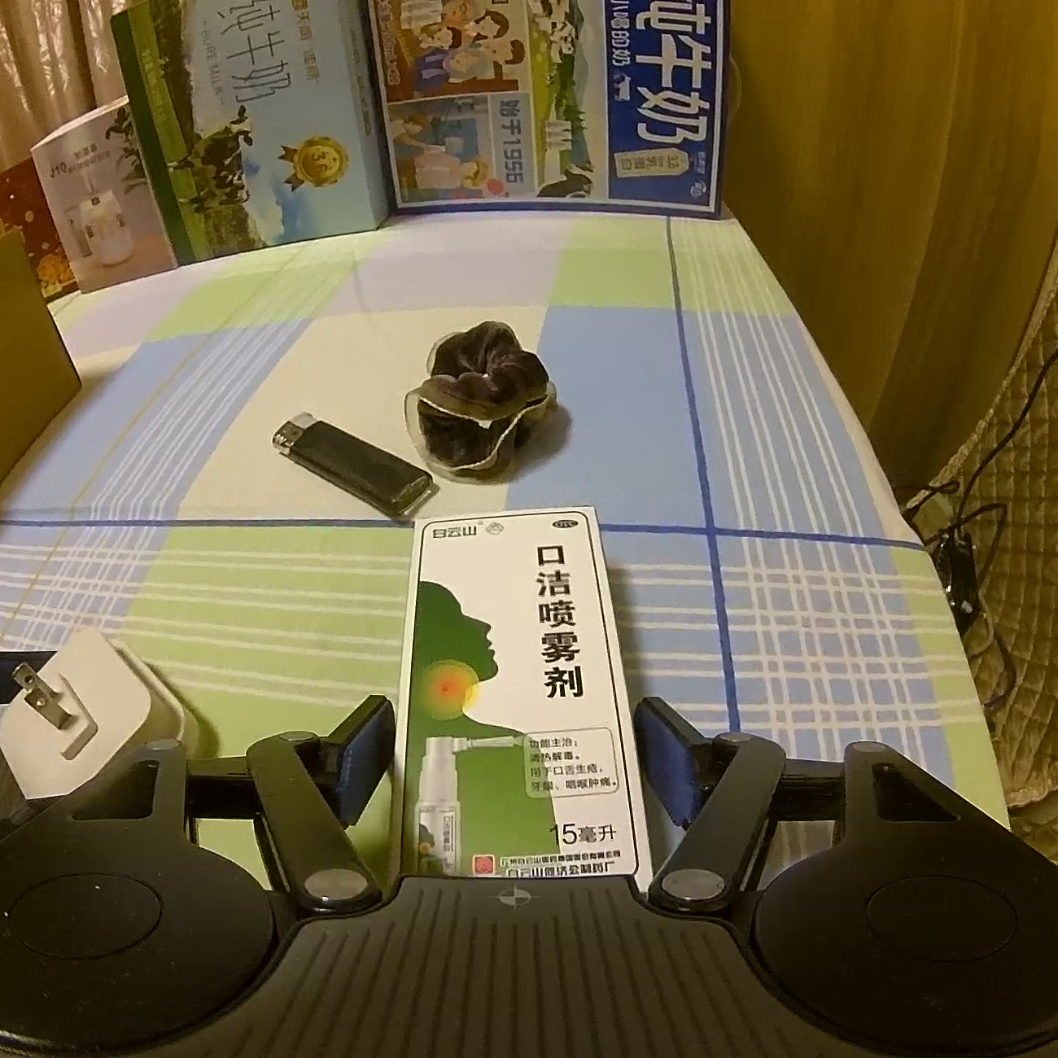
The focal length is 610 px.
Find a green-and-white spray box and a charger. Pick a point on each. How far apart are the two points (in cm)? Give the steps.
Green-and-white spray box: pixel (516, 619), depth ≈ 14.2 cm
Charger: pixel (85, 725), depth ≈ 14.0 cm
Difference across the image ≈ 13.0 cm
Depth difference = 14.2 − 14.0 = 0.2 cm
Straight-line distance = √(difference across the image² + depth difference²) = √(13.0² + 0.2²) = 13.0 cm
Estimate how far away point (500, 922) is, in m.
0.05
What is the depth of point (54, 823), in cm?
5.5
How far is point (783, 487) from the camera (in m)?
0.23
